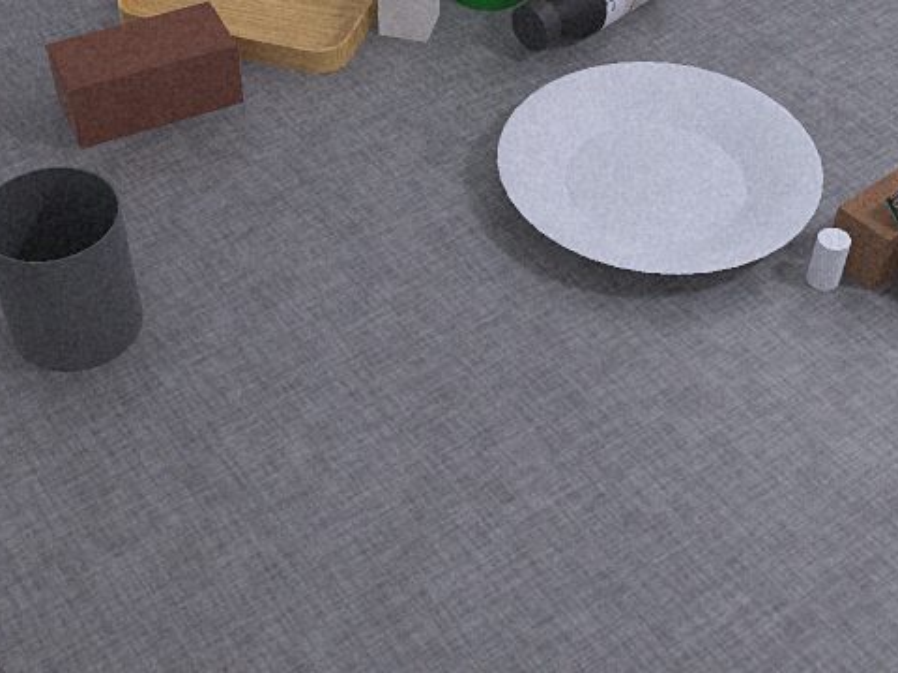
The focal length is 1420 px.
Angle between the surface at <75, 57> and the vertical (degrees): 90
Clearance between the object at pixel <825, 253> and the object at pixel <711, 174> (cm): 1
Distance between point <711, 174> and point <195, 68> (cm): 30
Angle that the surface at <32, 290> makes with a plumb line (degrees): 0
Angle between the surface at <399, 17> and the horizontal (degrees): 90
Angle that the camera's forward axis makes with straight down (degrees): 42
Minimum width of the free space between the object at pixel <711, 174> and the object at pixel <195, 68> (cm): 16
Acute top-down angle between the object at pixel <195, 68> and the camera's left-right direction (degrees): 26
